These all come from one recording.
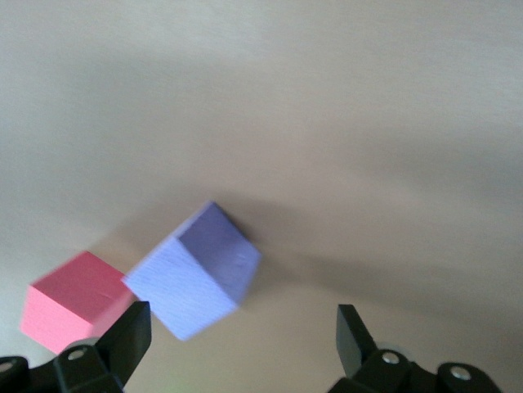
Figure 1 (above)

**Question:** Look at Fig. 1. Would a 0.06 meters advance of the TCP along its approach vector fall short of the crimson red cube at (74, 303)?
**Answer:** yes

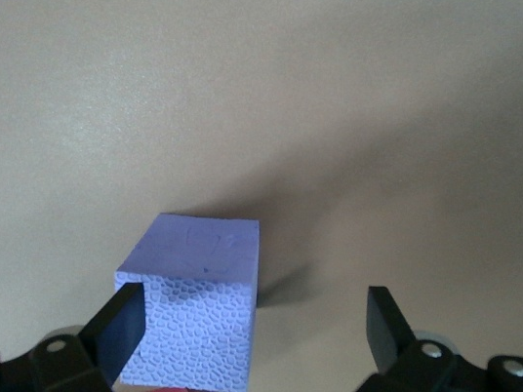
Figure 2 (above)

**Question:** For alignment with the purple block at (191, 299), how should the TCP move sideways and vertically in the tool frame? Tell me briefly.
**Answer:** Translate 0.028 meters left and 0.004 meters up.

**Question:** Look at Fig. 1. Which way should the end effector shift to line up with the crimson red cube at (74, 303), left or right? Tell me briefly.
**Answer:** Left, that's it.

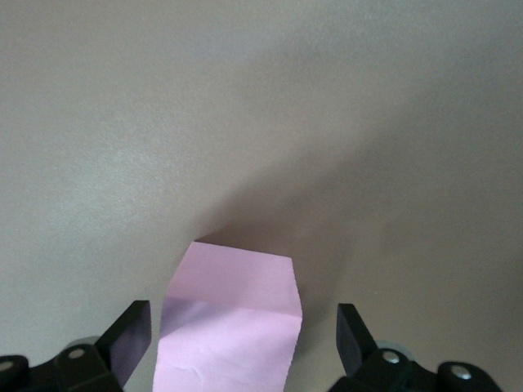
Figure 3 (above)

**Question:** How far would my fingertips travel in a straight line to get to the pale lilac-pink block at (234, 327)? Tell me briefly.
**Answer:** 0.027 meters away.

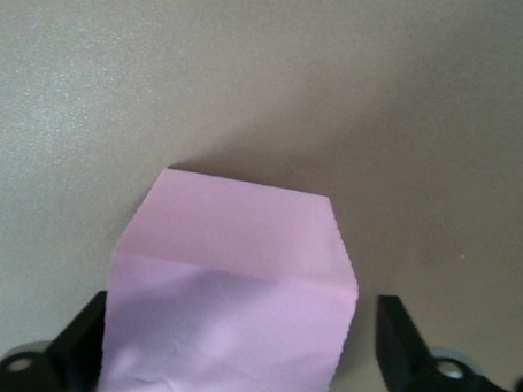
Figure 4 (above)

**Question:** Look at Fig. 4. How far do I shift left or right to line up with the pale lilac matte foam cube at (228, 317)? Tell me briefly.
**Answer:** About 0.002 meters left.

